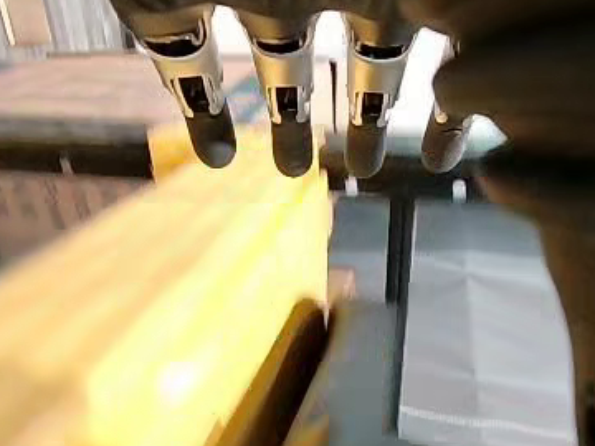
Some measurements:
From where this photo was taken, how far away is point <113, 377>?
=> 4.0 inches
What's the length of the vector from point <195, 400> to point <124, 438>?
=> 0.9 inches
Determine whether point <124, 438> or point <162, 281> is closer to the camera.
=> Point <124, 438>
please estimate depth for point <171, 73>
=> 4.9 inches
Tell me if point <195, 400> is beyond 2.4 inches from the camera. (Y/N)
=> Y
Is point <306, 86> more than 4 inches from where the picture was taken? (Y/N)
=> Y
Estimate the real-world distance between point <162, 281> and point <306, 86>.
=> 2.6 inches
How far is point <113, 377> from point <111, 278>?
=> 1.5 inches
